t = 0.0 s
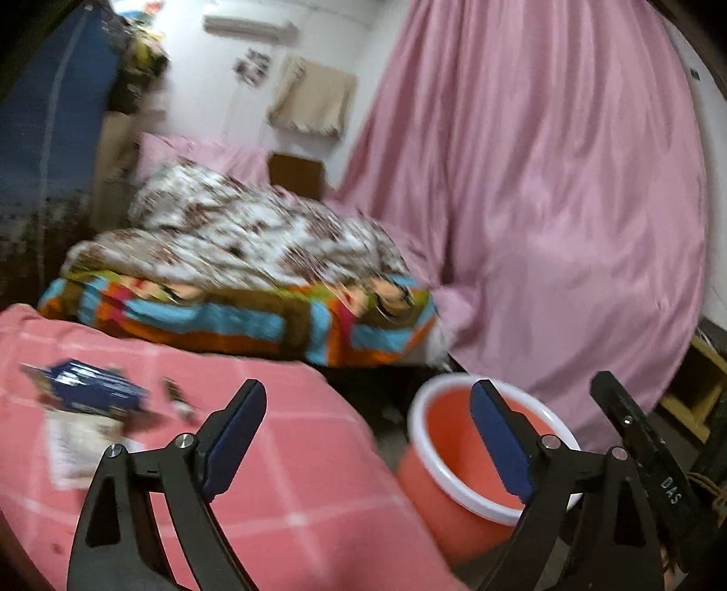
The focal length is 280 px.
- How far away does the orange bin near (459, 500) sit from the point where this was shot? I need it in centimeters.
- 21.5 centimetres.
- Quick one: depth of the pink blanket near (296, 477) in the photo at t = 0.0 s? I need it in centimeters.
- 18.1 centimetres.
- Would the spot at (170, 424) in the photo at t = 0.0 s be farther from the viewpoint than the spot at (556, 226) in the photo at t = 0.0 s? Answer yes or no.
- No.
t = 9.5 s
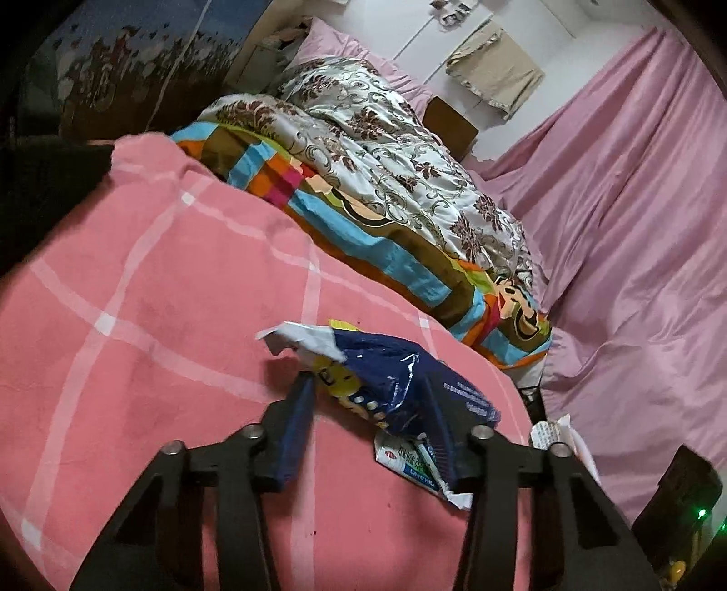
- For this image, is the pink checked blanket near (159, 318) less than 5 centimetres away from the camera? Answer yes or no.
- No.
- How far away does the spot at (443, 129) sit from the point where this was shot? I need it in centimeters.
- 196.5 centimetres.
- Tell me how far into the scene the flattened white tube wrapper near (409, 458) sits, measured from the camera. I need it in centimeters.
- 13.9 centimetres.
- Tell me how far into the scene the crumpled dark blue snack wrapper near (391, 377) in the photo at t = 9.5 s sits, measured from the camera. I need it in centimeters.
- 12.4 centimetres.
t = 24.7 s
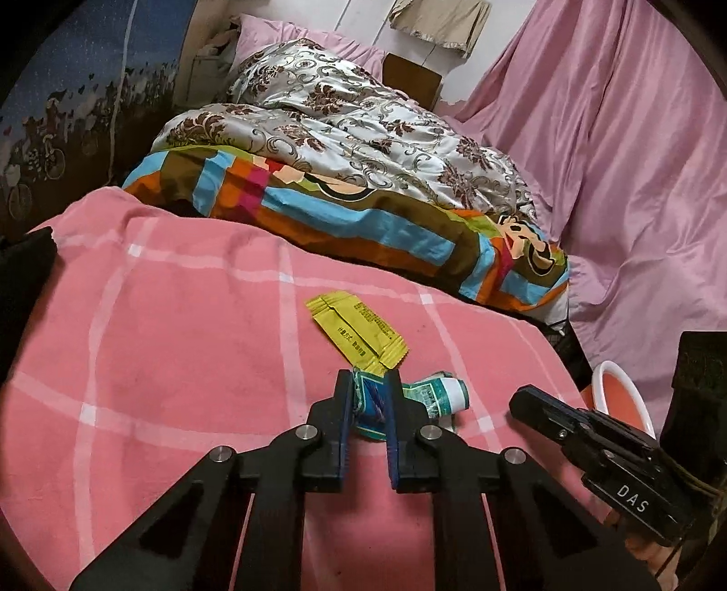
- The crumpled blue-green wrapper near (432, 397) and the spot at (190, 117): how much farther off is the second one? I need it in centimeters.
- 27.4 centimetres.
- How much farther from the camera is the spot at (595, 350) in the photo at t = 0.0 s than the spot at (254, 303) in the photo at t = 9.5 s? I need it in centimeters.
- 26.0 centimetres.
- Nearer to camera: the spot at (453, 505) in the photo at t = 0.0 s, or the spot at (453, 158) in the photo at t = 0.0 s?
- The spot at (453, 505) in the photo at t = 0.0 s.
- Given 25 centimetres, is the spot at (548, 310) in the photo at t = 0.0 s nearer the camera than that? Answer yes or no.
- No.
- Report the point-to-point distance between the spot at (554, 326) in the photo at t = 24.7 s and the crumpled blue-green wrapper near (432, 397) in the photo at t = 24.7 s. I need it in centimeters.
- 79.5 centimetres.
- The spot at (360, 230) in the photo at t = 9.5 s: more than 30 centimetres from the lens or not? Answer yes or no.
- Yes.
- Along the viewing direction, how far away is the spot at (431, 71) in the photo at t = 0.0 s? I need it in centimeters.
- 104.1 centimetres.
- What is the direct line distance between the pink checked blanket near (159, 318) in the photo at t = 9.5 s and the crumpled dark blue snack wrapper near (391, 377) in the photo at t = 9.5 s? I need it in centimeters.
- 11.5 centimetres.
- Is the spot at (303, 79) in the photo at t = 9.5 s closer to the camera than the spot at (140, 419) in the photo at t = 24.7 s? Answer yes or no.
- No.
